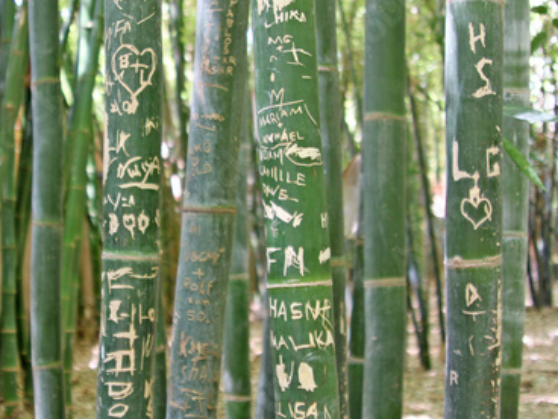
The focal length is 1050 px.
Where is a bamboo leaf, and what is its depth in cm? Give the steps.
Position in the image: (522, 164)
Opposite edges: (504, 138), (545, 190)
Apparent size = √((545 − 504)² + (190 − 138)²) = 66 px
True size ≈ 9.5 cm
Distance = focal length × true size / apparent size = 1050 × 9.5 / 66 = 151.1 cm
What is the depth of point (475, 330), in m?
1.32
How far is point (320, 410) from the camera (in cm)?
118.8
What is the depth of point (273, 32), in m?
1.18
